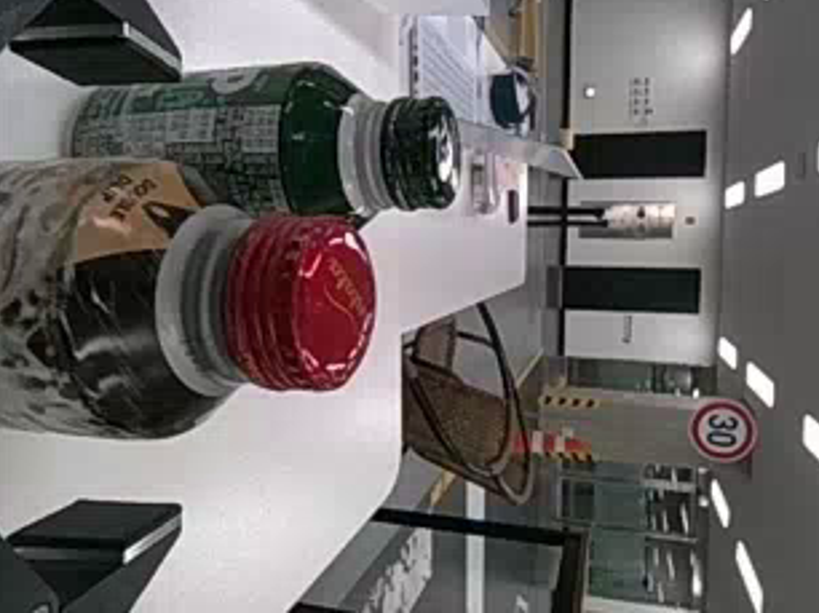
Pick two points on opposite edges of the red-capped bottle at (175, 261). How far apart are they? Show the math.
Actual size: about 6.2 cm
Edge pixels: (175, 164), (175, 434)
Apparent size = 434 - 164 = 270 px
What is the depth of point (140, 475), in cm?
24.8
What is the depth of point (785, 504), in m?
5.582
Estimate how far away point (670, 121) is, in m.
9.614
